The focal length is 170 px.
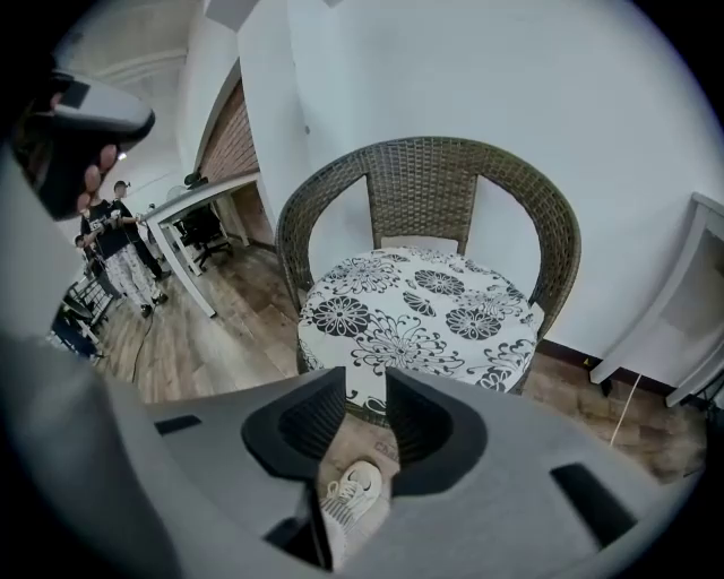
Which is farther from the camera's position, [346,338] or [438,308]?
[438,308]

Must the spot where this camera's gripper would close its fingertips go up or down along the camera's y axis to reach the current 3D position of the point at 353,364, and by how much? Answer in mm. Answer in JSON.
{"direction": "down", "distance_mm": 41}

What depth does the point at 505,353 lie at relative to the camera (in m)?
0.17

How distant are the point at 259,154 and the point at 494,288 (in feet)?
3.13

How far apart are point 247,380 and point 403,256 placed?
77.6cm

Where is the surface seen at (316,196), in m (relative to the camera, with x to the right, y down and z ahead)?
(-0.110, -0.205, 0.363)

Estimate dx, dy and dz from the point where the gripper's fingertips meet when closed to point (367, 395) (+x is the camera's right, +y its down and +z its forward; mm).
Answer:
(10, 62, 52)

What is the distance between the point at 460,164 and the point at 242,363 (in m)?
1.07

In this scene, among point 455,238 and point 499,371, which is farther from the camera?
point 455,238

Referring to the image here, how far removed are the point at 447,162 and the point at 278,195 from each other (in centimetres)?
65.3

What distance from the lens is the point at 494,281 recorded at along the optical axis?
299mm

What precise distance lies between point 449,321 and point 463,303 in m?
0.06

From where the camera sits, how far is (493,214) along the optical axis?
0.38 metres

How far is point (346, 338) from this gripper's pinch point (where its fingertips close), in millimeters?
116

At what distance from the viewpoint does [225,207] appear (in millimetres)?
1801

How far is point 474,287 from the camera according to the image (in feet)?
1.00

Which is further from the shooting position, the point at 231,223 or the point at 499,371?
the point at 231,223

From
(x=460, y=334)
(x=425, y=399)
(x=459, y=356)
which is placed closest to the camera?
(x=425, y=399)

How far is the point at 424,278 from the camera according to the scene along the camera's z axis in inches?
13.51

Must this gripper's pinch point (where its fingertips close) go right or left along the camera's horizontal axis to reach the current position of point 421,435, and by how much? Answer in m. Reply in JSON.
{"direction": "right", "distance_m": 0.036}

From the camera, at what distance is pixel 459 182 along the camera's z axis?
340mm

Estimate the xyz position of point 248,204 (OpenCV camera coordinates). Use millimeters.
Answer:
(-1098, -767, 1356)

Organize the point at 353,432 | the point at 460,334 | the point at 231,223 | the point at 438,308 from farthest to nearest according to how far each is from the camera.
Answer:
the point at 231,223 > the point at 353,432 > the point at 438,308 > the point at 460,334

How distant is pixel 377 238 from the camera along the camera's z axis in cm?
46.2

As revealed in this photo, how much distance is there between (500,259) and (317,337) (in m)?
0.54

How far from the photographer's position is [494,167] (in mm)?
273

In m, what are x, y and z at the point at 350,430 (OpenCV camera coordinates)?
(-0.044, 0.465, 0.446)
